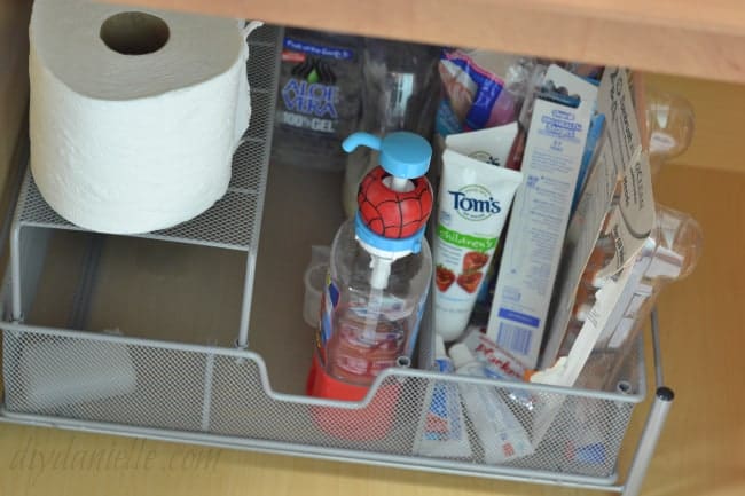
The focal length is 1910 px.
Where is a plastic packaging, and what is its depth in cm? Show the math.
Pixel: (540, 219)
Edge pixels: (510, 352), (572, 75)
Apparent span = sqrt((572 - 510)^2 + (352 - 75)^2) = 284 px
Physical span: about 19.5 cm
Depth = focal length * physical span / apparent span = 1910 * 19.5 / 284 = 131.1 cm
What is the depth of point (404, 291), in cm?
126.4
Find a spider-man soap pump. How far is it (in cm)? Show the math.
Pixel: (377, 272)
Edge pixels: (347, 398), (409, 134)
Apparent span = sqrt((409 - 347)^2 + (398 - 134)^2) = 271 px
Physical span: about 17.9 cm
Depth = focal length * physical span / apparent span = 1910 * 17.9 / 271 = 126.2 cm
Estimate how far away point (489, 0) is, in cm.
98.4
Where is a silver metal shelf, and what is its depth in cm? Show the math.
Pixel: (210, 223)
Edge pixels: (13, 297), (272, 132)
Apparent span = sqrt((272 - 13)^2 + (297 - 132)^2) = 307 px
Physical span: about 20.1 cm
Depth = focal length * physical span / apparent span = 1910 * 20.1 / 307 = 125.1 cm
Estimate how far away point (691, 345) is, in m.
1.395
